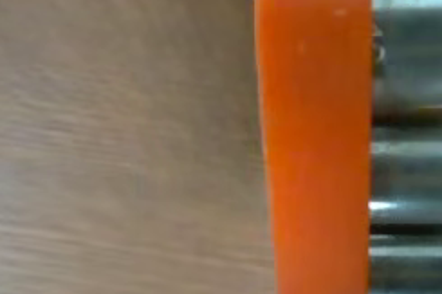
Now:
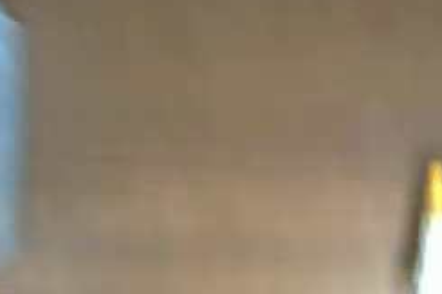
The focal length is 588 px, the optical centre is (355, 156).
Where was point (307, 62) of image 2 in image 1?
[244, 241]
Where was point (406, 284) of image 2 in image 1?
out of view
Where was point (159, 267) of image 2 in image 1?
out of view
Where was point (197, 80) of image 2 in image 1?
out of view
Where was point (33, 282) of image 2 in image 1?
out of view
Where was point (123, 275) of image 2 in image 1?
out of view
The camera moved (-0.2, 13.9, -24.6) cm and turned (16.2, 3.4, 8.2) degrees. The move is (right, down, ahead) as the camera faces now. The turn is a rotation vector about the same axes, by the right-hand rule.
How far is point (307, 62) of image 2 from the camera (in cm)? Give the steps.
In image 1: (244, 241)
Lens distortion: small
Without the rotation = (244, 241) rotated by (-16.2, -3.4, -8.2) degrees = (223, 445)
Shift in y = 445 − 62 = 383 px
Pixels from centre = 445 − 156 = 289 px
Depth = (focal length × move down − pixels from centre × move ahead) ÷ shift = (588 × 13.9 − 289 × (-24.6)) ÷ 383 = (8173.2 − (-7109.4)) ÷ 383 = 15282.6 ÷ 383 = 39.9 cm
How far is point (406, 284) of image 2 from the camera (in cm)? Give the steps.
In image 1: out of view, so can't triangulate
Estimated depth ≈ 41.8 cm
